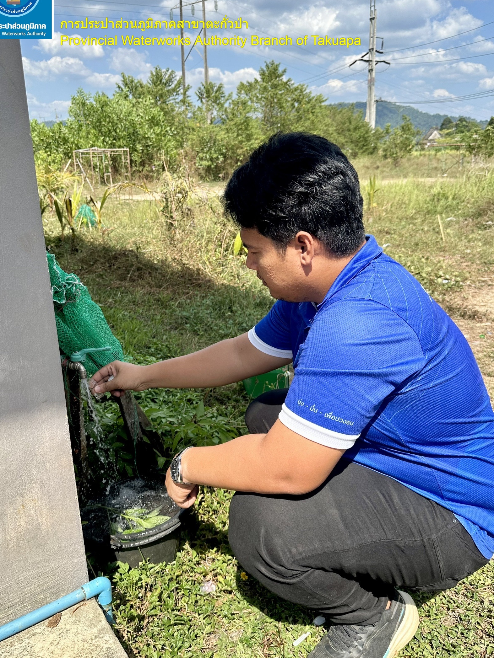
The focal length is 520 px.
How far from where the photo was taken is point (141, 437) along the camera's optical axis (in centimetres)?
224

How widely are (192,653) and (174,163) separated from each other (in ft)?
56.5

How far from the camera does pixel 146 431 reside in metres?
2.31

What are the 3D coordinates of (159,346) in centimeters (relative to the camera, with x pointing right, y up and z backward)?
(-67, -13, -395)

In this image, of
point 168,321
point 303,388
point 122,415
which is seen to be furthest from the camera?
point 168,321

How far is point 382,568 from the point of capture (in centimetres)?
154

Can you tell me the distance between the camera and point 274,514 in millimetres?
1546

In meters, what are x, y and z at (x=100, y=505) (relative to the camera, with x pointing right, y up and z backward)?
(-0.56, -0.68, -1.99)

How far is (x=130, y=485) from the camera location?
83.3 inches

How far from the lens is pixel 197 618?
1857 millimetres

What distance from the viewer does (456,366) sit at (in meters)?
1.47

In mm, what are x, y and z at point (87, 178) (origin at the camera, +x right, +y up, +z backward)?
(-3185, 3010, -10221)

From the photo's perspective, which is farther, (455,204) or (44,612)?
(455,204)

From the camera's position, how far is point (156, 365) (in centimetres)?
200

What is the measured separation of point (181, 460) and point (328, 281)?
70cm

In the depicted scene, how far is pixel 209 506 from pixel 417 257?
567 cm

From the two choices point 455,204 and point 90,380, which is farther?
point 455,204

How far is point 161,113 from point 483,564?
23723mm

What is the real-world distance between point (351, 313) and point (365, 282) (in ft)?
0.39

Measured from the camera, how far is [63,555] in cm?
155

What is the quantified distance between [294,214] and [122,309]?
3748mm

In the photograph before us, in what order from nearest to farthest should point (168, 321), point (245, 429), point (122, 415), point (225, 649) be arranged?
point (225, 649), point (122, 415), point (245, 429), point (168, 321)

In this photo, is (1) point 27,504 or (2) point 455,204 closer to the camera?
(1) point 27,504
